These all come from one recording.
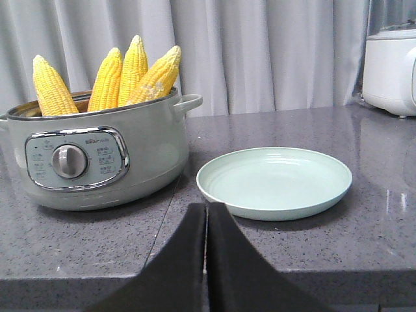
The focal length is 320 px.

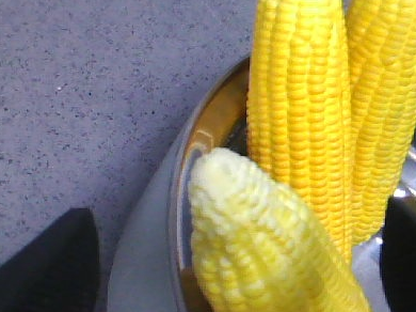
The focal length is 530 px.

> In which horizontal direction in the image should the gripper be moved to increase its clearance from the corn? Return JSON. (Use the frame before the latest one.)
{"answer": "right"}
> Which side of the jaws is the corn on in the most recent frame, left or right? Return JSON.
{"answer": "right"}
